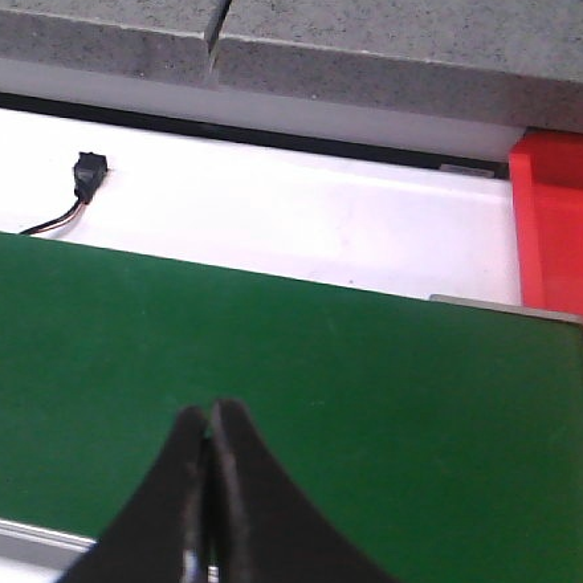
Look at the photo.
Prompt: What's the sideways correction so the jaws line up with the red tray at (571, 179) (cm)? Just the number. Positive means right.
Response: +25.5

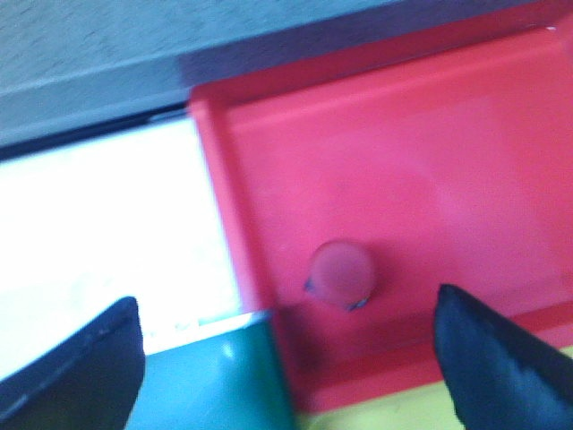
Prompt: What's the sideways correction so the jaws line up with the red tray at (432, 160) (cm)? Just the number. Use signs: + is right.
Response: +11.2

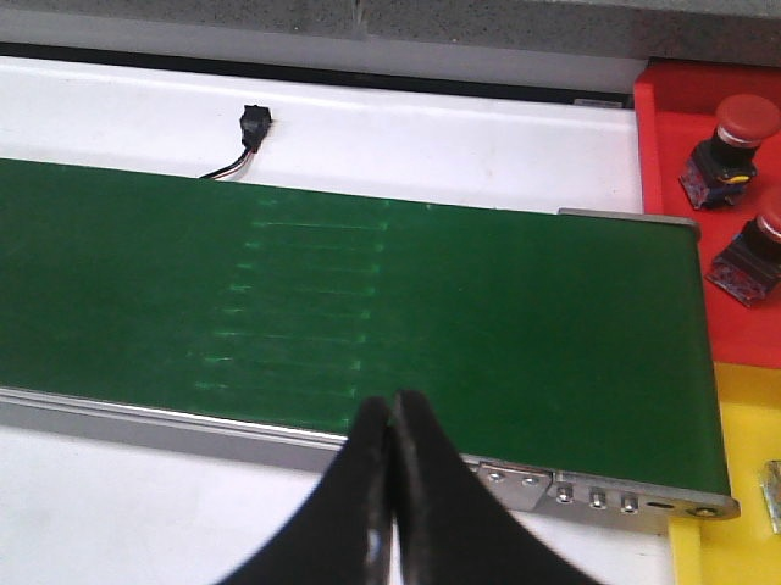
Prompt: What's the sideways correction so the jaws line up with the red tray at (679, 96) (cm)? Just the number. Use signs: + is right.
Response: +21.9

